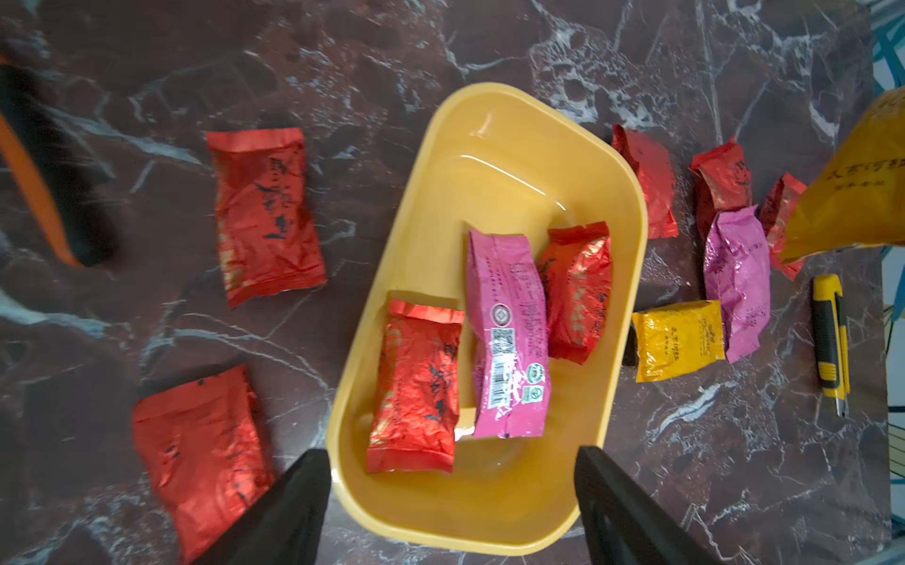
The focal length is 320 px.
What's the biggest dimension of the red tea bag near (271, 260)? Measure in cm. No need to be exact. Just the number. 9
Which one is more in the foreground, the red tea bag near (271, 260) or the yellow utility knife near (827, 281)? red tea bag
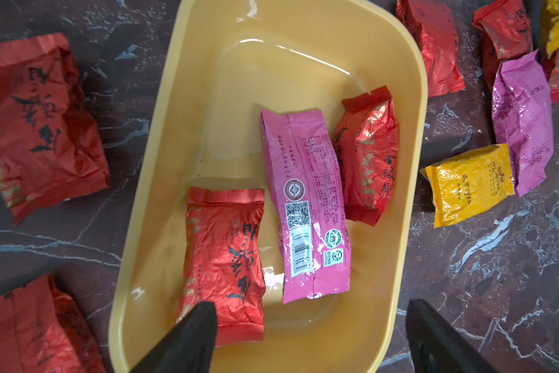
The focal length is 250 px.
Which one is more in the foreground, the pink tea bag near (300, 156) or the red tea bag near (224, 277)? red tea bag
